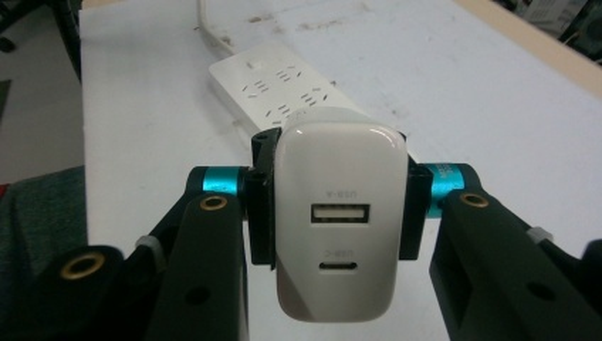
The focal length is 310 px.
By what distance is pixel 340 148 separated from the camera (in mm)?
78

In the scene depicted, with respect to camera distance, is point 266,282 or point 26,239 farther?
point 26,239

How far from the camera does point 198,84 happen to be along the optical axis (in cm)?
34.3

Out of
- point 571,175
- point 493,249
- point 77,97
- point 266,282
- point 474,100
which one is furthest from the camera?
point 77,97

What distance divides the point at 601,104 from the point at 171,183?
43.5 cm

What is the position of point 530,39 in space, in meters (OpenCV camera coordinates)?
(0.302, -0.173, 0.403)

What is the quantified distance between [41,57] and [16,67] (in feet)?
0.376

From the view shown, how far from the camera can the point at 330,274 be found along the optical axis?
0.087 m

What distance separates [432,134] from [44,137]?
1.464m

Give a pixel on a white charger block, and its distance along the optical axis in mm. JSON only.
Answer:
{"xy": [340, 219], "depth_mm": 83}

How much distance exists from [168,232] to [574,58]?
50.6cm

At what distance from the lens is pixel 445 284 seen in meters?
0.075

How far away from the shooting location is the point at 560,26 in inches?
57.56

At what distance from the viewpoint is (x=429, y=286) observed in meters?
0.214

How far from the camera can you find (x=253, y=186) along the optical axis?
0.085m

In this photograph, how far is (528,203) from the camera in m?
0.251

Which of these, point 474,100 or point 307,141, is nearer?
point 307,141

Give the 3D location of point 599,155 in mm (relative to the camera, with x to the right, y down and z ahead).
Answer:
(273, -13, 280)
